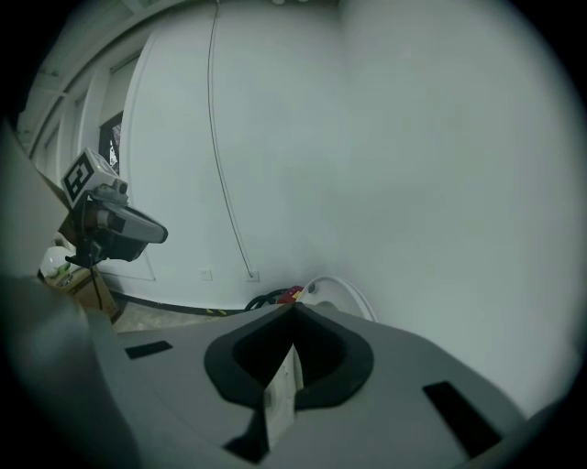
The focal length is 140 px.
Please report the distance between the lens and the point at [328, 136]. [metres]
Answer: ~0.704 m
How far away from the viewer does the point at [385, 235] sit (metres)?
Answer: ~0.514 m
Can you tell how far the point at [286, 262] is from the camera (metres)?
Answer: ~0.921 m
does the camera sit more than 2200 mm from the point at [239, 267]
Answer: nope
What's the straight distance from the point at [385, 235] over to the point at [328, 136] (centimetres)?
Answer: ~63.9 cm
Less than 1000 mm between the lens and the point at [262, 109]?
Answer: yep
